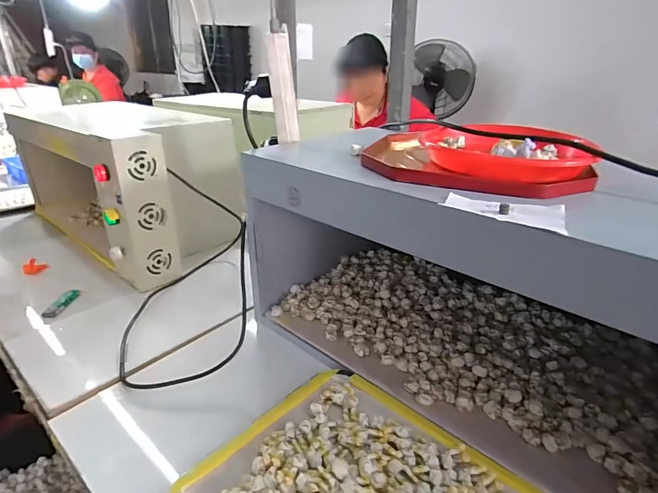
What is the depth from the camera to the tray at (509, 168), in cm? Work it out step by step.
Edge pixels: (425, 147), (599, 159)
Physical size parallel to the image plane ≈ 21.2 cm
Apparent size = √((599 − 425)² + (159 − 147)²) = 174 px
Focal length ≈ 400 px
Distance from the camera = focal length × physical size ÷ apparent size = 400 × 21.2 ÷ 174 = 48.7 cm
